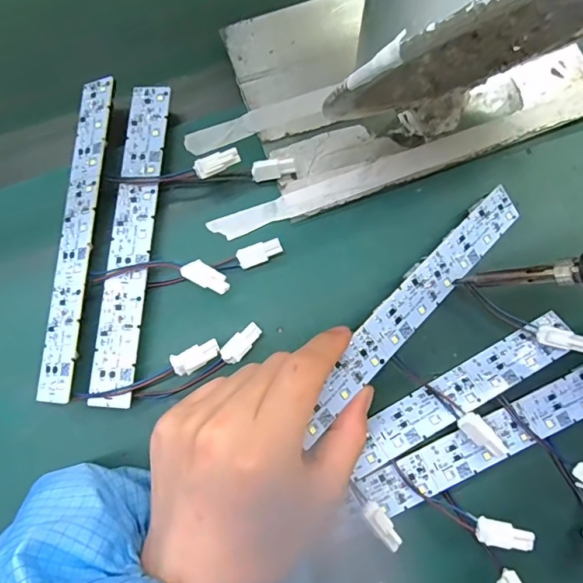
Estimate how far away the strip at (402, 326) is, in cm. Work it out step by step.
Edges: (511, 199), (310, 423)
Real size ≈ 16.4 cm
Apparent size = √((511 - 310)² + (423 - 199)²) = 301 px
Focal length ≈ 470 px
Depth = focal length · real size / apparent size = 470 · 16.4 / 301 = 25.6 cm
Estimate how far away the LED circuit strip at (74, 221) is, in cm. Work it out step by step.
Edges: (102, 77), (51, 403)
Real size ≈ 19.0 cm
Apparent size = √((102 - 51)² + (403 - 77)²) = 330 px
Depth = focal length · real size / apparent size = 470 · 19.0 / 330 = 27.1 cm
